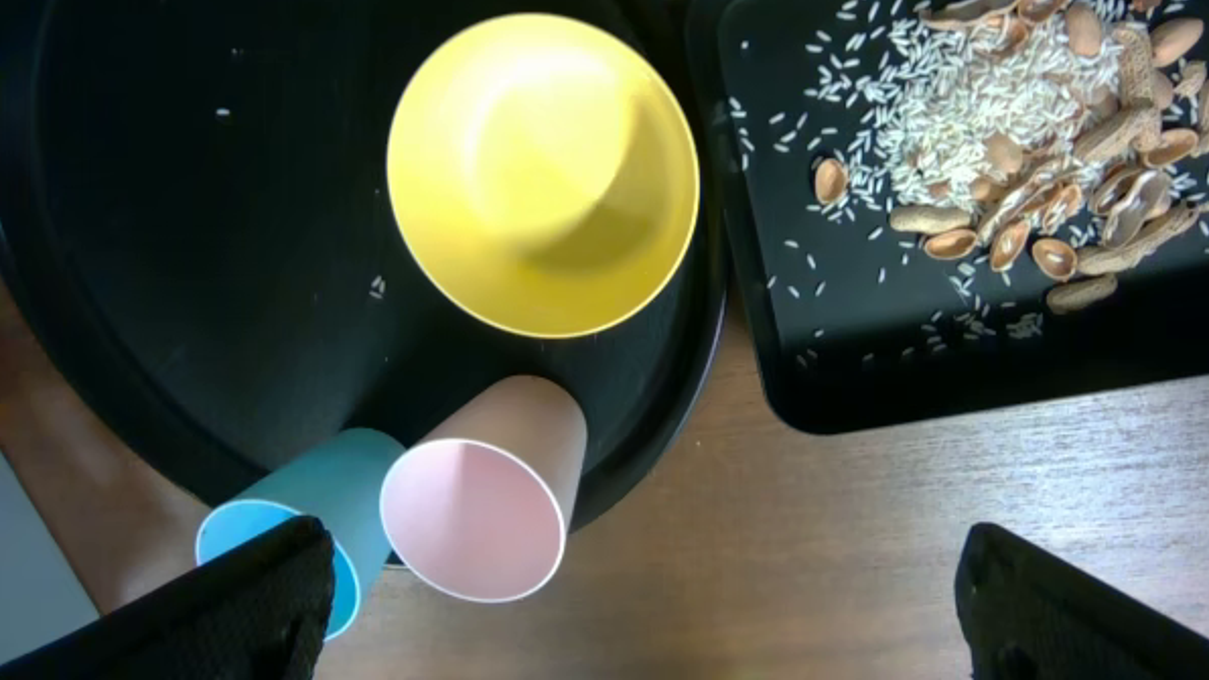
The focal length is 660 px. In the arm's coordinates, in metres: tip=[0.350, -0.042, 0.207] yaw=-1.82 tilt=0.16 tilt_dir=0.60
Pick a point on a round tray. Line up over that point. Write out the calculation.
Round tray: at (207, 68)
Where the gripper would land: (702, 249)
Error right in the image ≈ -0.228 m
Error up in the image ≈ 0.075 m
Image right, in the arm's axes = (cos(yaw), sin(yaw)) = (cos(-1.82), sin(-1.82)) = (-0.247, -0.969)
Image up, in the arm's axes = (-sin(yaw), cos(yaw)) = (0.969, -0.247)
Move = error right × image right + error up × image up = -0.228 × (-0.247, -0.969) + 0.075 × (0.969, -0.247) = (0.129, 0.202) m
Goal = tip + move = (0.350, -0.042) + (0.129, 0.202) = (0.479, 0.160) m
Length of the move = √(0.129² + 0.202²) = 0.240 m
Already lined up (within 0.02 m)? 0.240 ≥ 0.02, so no
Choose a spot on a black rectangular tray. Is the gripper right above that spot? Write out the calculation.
Black rectangular tray: at (1195, 317)
Where the gripper would land: (702, 249)
Error right in the image ≈ 0.206 m
Error up in the image ≈ -0.023 m
Image right, in the arm's axes = (cos(yaw), sin(yaw)) = (cos(-1.82), sin(-1.82)) = (-0.247, -0.969)
Image up, in the arm's axes = (-sin(yaw), cos(yaw)) = (0.969, -0.247)
Move = error right × image right + error up × image up = 0.206 × (-0.247, -0.969) + (-0.023) × (0.969, -0.247) = (-0.073, -0.194) m
Goal = tip + move = (0.350, -0.042) + (-0.073, -0.194) = (0.277, -0.236) m
Length of the move = √((-0.073)² + (-0.194)²) = 0.207 m
Lined up (within 0.02 m)? 0.207 ≥ 0.02, so no
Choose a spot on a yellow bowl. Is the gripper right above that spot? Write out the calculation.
Yellow bowl: at (540, 155)
Where the gripper would land: (702, 249)
Error right in the image ≈ -0.071 m
Error up in the image ≈ 0.038 m
Image right, in the arm's axes = (cos(yaw), sin(yaw)) = (cos(-1.82), sin(-1.82)) = (-0.247, -0.969)
Image up, in the arm's axes = (-sin(yaw), cos(yaw)) = (0.969, -0.247)
Move = error right × image right + error up × image up = -0.071 × (-0.247, -0.969) + 0.038 × (0.969, -0.247) = (0.054, 0.059) m
Goal = tip + move = (0.350, -0.042) + (0.054, 0.059) = (0.404, 0.017) m
Length of the move = √(0.054² + 0.059²) = 0.080 m
Lined up (within 0.02 m)? 0.080 ≥ 0.02, so no
